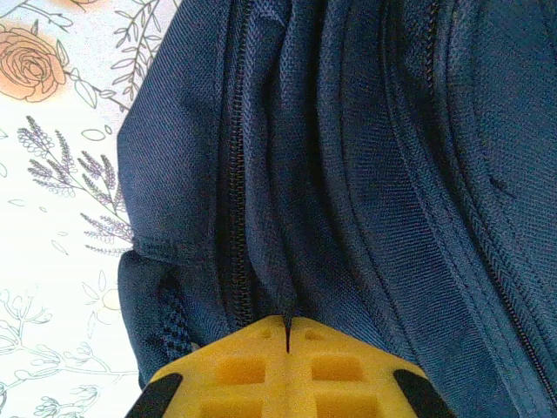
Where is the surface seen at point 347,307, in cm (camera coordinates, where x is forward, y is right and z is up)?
(12.1, 2.4, -3.5)

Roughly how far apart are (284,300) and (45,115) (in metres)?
0.122

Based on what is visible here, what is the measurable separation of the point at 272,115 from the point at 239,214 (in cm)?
3.5

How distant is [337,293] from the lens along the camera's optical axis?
0.121m

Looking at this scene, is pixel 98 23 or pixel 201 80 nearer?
pixel 201 80

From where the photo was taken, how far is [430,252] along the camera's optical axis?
127 mm

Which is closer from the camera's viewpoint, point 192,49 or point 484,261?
point 192,49

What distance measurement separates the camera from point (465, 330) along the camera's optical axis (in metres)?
0.130

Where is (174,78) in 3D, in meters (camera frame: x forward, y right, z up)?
(0.106, -0.034, 0.041)

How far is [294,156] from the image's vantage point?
11.7cm

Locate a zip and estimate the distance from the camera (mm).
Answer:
(233, 183), 110 mm

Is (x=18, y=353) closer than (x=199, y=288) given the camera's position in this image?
No

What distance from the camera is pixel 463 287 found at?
0.420 ft

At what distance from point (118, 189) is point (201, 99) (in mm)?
70

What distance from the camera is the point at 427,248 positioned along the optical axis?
12.6 cm

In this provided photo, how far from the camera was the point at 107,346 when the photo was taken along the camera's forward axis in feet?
0.521

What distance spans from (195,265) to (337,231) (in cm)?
5.1

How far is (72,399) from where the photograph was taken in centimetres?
15.6
